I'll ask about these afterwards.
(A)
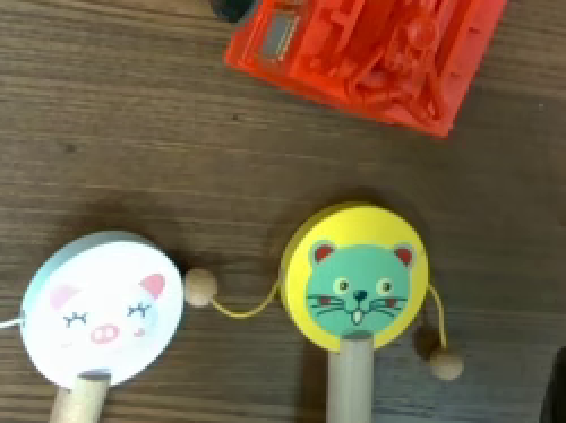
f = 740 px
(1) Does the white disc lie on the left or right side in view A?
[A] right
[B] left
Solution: B
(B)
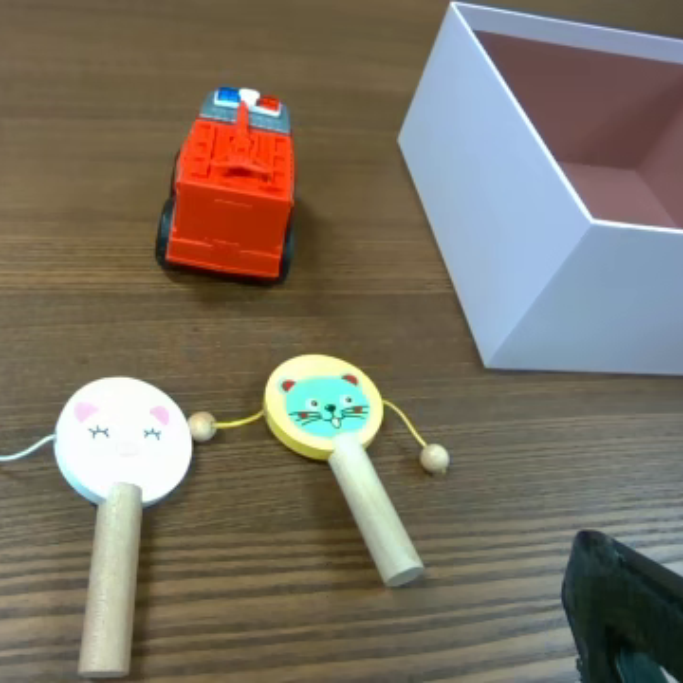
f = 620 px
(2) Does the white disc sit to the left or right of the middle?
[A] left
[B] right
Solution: A
